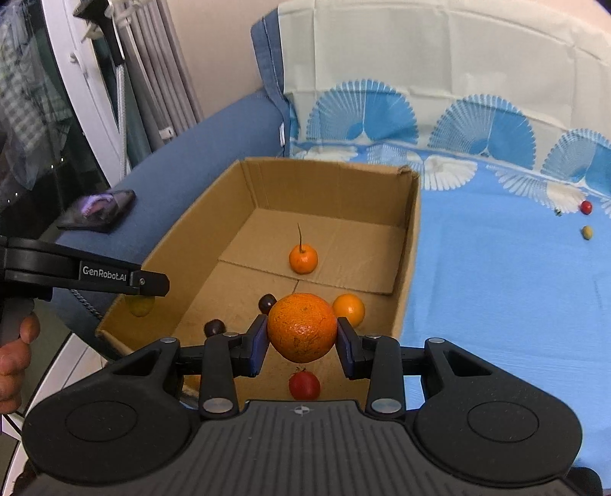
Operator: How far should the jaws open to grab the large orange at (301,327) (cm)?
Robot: 3.2 cm
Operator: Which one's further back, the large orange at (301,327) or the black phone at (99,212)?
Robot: the black phone
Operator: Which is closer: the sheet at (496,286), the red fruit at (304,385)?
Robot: the red fruit
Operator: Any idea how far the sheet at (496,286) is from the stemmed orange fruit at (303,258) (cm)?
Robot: 28.2 cm
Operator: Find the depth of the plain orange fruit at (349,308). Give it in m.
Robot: 0.305 m
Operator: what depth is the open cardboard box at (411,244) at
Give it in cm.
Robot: 26.6 cm
